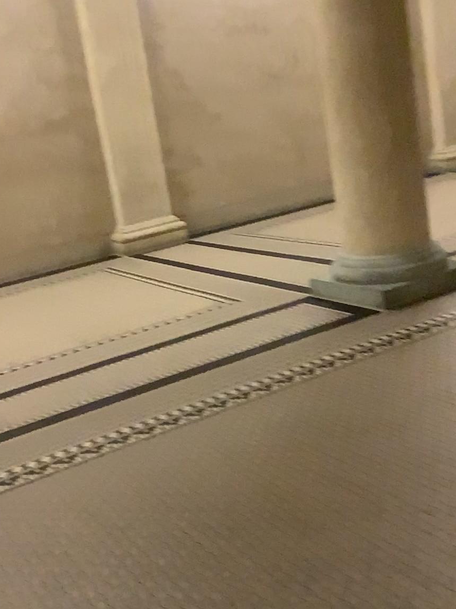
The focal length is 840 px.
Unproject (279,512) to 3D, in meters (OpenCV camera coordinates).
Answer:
(0.17, 0.68, 2.82)

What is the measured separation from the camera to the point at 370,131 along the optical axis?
4901mm

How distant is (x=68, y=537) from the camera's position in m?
2.86

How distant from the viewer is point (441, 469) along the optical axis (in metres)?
2.94

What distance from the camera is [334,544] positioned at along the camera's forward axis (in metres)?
2.58

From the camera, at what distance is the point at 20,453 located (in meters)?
3.62

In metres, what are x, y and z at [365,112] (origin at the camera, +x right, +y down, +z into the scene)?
(0.80, -1.11, 4.87)

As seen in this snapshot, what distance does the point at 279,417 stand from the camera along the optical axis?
3.59 m

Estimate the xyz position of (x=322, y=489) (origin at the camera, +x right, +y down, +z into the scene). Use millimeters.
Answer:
(321, 629, 2925)

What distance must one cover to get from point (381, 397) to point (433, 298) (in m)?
1.42

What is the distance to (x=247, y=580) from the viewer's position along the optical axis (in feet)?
8.11

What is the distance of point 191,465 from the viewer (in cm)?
326

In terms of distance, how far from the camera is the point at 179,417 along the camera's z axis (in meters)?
3.76
